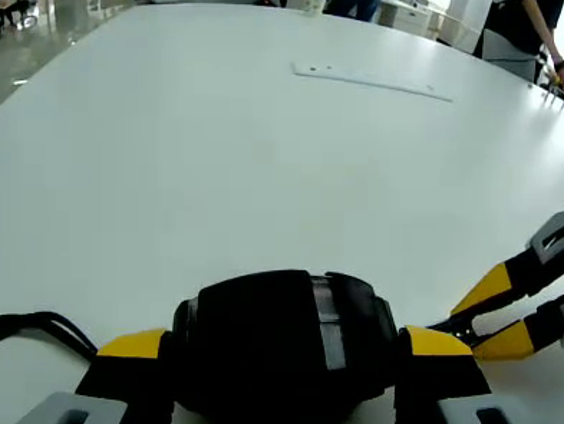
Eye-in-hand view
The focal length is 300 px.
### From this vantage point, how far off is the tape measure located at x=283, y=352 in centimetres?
7.7

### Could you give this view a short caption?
A robot gripper with a black item at a wide worktable.

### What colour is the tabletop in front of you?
The tabletop is white.

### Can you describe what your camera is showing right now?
My gripper's fingers are on either side of a dark object above a large, mostly bare table, with another gripper to the right and people near the table's far edge.

